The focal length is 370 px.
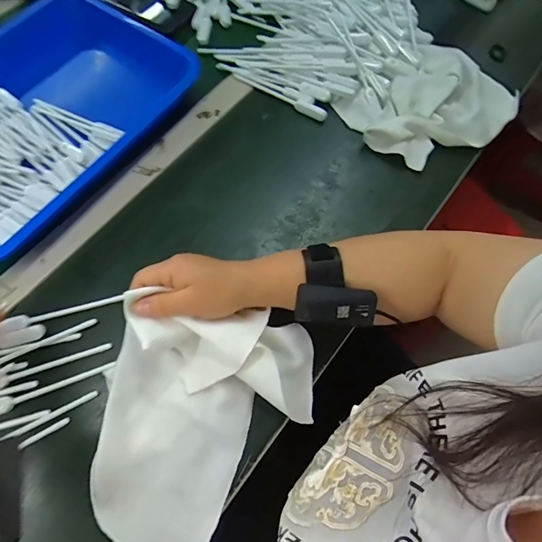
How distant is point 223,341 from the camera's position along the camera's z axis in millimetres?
340

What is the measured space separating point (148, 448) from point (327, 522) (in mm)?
170

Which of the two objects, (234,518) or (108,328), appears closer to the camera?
(108,328)

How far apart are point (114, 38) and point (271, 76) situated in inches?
9.07

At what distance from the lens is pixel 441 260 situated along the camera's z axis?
1.135ft

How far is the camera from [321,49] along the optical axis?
511 millimetres

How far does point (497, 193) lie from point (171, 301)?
1.235m

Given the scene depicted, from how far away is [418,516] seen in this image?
22.5 centimetres

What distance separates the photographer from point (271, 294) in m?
0.359

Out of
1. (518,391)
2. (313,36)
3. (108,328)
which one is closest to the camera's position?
(518,391)

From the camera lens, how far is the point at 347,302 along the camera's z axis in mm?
322

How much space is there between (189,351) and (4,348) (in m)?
0.185

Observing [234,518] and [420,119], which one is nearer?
[420,119]

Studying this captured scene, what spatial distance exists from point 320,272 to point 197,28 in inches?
17.63

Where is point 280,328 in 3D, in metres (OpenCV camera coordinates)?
(0.009, 0.057, 0.370)

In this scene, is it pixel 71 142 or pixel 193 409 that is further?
pixel 71 142

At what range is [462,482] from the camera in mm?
236

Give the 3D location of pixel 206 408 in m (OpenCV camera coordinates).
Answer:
(-0.060, 0.128, 0.348)

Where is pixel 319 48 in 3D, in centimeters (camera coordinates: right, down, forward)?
(6.7, -30.5, 51.2)

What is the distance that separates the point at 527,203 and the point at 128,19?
53.22 inches

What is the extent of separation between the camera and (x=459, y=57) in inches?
20.23

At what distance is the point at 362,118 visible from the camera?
0.492 m

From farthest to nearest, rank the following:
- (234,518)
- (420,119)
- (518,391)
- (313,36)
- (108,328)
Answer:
(234,518)
(313,36)
(420,119)
(108,328)
(518,391)
